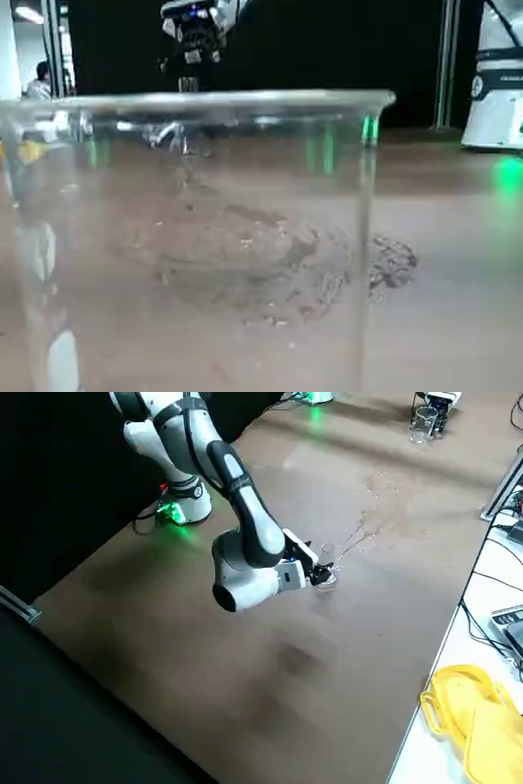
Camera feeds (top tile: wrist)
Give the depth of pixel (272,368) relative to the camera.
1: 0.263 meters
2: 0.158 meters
2: 0.158 meters
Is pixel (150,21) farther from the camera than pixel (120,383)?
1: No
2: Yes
2: Yes
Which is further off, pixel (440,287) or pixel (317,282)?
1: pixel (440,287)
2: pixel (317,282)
1: pixel (440,287)
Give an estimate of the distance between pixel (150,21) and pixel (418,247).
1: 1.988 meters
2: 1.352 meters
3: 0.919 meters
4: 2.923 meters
2: 1.352 meters
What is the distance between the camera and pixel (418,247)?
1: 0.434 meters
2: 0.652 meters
1: 0.434 meters
